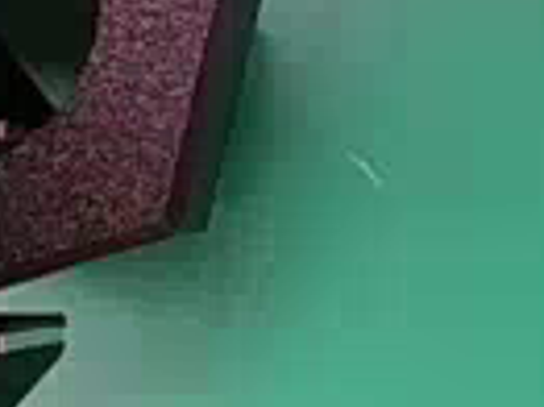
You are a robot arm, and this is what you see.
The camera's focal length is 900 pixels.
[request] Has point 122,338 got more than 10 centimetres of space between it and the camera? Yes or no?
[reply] yes
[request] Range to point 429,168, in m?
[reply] 0.281 metres
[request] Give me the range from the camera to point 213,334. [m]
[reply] 0.291 metres
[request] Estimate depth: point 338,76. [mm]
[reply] 286 millimetres
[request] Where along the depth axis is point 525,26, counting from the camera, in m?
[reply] 0.277 metres
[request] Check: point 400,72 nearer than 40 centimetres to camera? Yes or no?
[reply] yes
